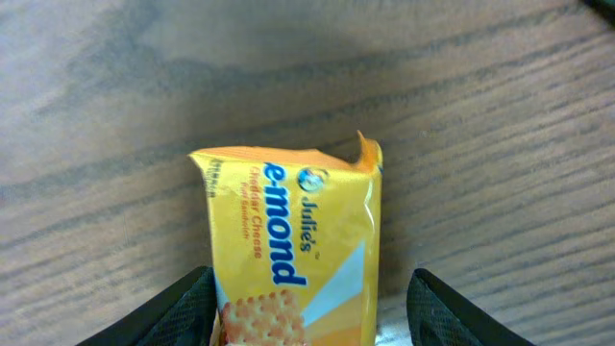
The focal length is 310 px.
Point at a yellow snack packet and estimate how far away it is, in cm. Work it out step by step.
Pixel: (293, 198)
Edge pixels: (212, 255), (378, 237)
Size in pixels = sqrt((378 - 212)^2 + (255 - 237)^2) = 167 px
Real size ≈ 4.4 cm
Distance = focal length * real size / size in pixels = 310 * 4.4 / 167 = 8.2 cm
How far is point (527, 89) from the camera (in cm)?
10.7
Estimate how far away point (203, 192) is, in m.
0.12
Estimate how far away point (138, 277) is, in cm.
11.8
